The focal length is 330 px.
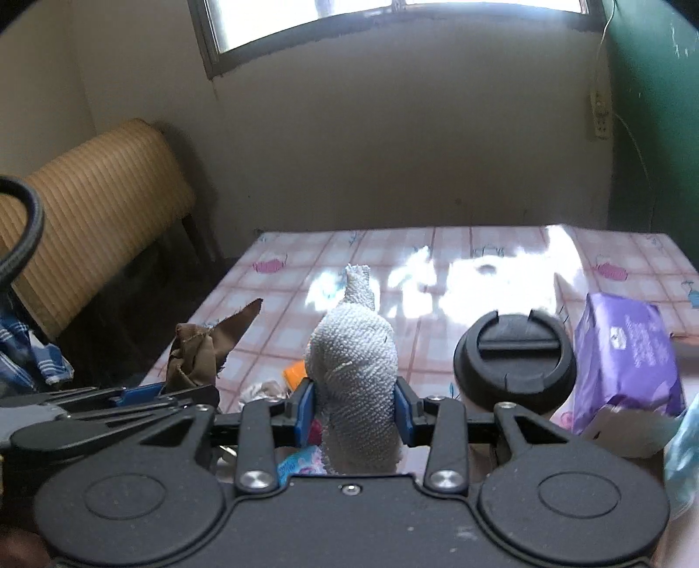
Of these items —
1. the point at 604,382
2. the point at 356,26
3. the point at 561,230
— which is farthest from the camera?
the point at 356,26

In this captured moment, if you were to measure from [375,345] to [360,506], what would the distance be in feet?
0.260

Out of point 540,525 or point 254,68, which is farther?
point 254,68

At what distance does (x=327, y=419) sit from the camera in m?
0.123

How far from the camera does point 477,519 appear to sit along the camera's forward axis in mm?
44

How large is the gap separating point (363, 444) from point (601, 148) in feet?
4.172

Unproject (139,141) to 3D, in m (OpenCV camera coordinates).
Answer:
(-0.736, -0.568, 0.837)

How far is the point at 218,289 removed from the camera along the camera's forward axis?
0.558m

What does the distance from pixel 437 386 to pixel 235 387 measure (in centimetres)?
23.9

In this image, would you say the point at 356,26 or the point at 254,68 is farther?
the point at 254,68

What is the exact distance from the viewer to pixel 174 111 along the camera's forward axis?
99.7cm

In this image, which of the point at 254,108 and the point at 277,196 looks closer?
the point at 254,108

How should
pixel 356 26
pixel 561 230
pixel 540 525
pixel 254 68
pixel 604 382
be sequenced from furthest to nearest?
1. pixel 254 68
2. pixel 356 26
3. pixel 561 230
4. pixel 604 382
5. pixel 540 525

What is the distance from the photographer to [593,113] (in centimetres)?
67.9

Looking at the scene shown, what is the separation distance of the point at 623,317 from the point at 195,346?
367mm

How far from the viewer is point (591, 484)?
0.044 metres

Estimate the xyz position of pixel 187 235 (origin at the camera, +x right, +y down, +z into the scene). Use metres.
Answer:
(-0.763, -0.324, 1.343)

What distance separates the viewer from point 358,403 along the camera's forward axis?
11.9cm

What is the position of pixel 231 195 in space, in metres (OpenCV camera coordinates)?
(-0.503, -0.457, 1.229)

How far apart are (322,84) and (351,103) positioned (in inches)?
4.65

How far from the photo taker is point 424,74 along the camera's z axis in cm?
82.1

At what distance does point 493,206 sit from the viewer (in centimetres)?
106.2

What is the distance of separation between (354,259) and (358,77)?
742 millimetres
